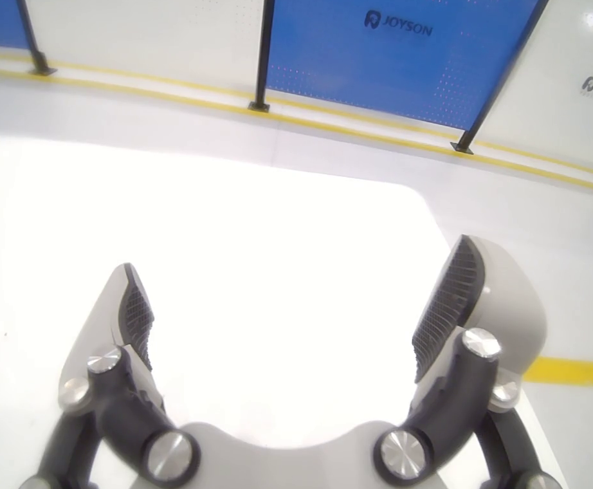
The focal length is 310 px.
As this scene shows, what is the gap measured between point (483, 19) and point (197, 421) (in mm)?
2301

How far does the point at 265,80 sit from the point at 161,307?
2.039 metres

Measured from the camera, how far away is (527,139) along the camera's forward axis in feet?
6.989

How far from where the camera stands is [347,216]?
0.365 m

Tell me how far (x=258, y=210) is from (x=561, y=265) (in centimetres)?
180.3

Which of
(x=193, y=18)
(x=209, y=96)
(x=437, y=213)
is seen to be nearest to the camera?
(x=437, y=213)

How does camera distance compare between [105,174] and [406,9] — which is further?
[406,9]

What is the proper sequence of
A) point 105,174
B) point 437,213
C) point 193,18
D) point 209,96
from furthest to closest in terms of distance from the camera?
1. point 209,96
2. point 193,18
3. point 437,213
4. point 105,174

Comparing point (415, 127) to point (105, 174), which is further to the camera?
point (415, 127)

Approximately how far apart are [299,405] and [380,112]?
7.177 feet

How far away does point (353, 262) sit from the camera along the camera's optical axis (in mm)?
311

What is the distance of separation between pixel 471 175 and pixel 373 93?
826 millimetres

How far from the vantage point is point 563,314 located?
49.94 inches

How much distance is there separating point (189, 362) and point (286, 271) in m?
0.114

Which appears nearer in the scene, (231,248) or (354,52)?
(231,248)

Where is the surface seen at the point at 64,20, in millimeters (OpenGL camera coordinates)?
(-1462, 1408, -1843)

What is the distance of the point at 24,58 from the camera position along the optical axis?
2016mm

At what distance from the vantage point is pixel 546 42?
1714 mm

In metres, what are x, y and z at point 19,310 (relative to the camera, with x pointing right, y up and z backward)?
(-0.205, -0.049, -0.219)

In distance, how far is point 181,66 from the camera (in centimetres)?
197.4

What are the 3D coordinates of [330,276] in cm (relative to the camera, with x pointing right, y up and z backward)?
(3.1, -3.1, -29.3)

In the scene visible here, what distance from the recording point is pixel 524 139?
2132mm

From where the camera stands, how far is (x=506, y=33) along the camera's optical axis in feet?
5.583
